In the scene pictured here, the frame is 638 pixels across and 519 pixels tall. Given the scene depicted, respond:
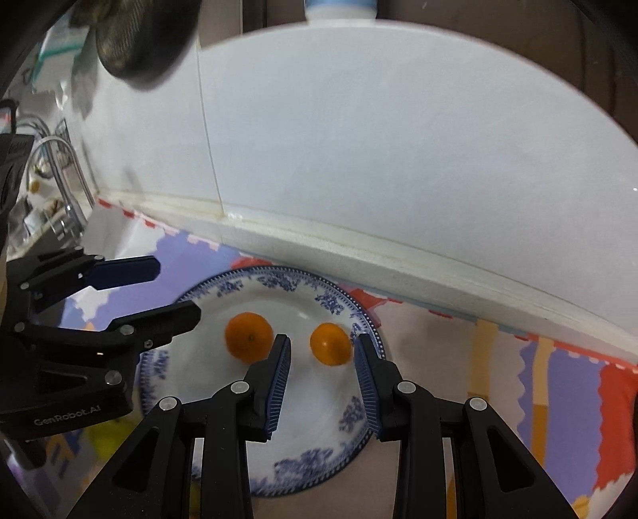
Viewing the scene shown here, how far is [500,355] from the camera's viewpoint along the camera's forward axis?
0.624ft

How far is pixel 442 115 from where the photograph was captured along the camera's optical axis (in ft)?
0.423

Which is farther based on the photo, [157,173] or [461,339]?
[157,173]

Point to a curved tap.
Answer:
(65, 189)

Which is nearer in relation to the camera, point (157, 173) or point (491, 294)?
point (491, 294)

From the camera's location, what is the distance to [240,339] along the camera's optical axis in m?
0.189

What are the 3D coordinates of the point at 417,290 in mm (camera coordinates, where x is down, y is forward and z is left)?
(16, 226, -92)

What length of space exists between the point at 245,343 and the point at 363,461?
133 millimetres

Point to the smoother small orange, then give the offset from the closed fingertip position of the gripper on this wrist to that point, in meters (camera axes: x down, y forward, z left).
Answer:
(331, 344), offset (0.018, 0.058, -0.006)

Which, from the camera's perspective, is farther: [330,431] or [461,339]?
[461,339]

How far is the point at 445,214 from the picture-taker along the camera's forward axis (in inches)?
7.11

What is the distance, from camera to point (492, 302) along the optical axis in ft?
0.641

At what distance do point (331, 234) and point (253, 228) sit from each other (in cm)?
9.1

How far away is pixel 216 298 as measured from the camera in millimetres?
238

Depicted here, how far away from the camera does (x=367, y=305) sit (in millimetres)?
234

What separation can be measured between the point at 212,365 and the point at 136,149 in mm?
342

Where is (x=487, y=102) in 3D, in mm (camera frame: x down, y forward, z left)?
(-116, 106, -111)

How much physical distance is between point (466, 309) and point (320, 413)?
0.169 metres

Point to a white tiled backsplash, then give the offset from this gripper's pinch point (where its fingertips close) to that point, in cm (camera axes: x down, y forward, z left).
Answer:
(399,160), offset (-12.4, 3.8, -5.7)

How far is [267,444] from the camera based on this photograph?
0.483 ft
